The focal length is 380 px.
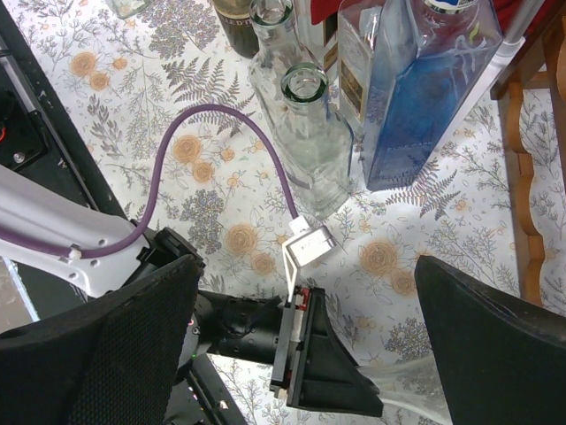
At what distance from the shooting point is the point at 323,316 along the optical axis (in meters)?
0.332

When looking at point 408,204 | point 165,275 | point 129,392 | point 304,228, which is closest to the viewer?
point 129,392

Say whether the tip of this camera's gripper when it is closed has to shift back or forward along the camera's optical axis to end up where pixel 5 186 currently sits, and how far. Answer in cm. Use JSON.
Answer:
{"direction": "forward", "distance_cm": 11.2}

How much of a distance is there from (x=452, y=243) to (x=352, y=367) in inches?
8.27

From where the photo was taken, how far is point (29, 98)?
1.892 ft

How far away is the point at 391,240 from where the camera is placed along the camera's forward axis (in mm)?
460

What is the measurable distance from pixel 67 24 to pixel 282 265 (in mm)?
493

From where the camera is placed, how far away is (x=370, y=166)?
407mm

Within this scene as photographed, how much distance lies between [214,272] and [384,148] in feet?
0.861

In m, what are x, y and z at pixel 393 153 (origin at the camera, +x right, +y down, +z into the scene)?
(0.104, -0.055, 0.354)

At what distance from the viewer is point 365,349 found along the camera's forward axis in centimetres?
43.7

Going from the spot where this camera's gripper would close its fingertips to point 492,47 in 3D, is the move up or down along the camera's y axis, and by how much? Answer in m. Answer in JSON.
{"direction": "up", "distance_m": 0.116}

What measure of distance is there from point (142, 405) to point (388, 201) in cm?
41.1

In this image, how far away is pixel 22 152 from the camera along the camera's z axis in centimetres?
54.5

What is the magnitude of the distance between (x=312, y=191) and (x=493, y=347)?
0.307 m

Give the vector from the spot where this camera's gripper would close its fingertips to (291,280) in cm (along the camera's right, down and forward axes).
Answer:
(-0.2, 4.0, 19.1)

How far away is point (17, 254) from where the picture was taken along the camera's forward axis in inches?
11.07

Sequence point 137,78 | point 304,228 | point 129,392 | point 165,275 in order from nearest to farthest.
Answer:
point 129,392 → point 165,275 → point 304,228 → point 137,78

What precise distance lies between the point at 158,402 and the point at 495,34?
0.794ft

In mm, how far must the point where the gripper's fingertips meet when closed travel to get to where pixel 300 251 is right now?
199

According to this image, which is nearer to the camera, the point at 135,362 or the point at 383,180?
the point at 135,362

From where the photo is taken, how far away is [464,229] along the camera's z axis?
451 mm

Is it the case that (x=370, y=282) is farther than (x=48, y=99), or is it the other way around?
(x=48, y=99)

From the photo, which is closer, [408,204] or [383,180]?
[383,180]

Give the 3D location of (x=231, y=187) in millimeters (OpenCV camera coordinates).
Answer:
(-66, -33, 505)

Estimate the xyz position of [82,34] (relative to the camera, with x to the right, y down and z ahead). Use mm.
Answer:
(-298, -265, 592)

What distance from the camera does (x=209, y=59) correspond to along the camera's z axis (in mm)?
553
